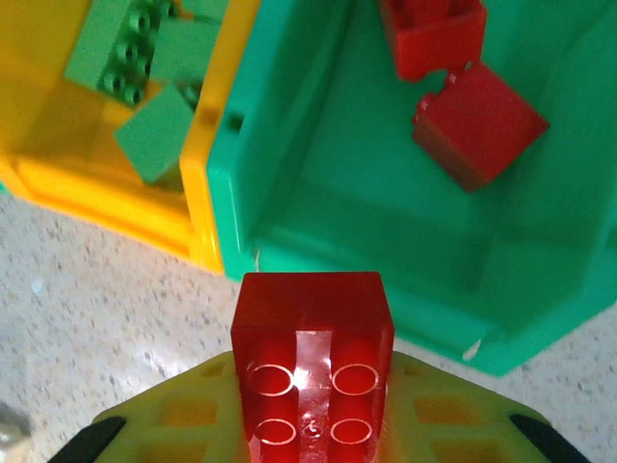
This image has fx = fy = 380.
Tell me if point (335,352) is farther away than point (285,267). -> no
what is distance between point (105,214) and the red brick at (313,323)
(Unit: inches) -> 5.5
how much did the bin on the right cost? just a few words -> can't tell from a photo
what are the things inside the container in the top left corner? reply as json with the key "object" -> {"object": "green toy building bricks"}
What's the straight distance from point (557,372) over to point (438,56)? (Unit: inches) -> 5.8
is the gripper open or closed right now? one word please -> closed
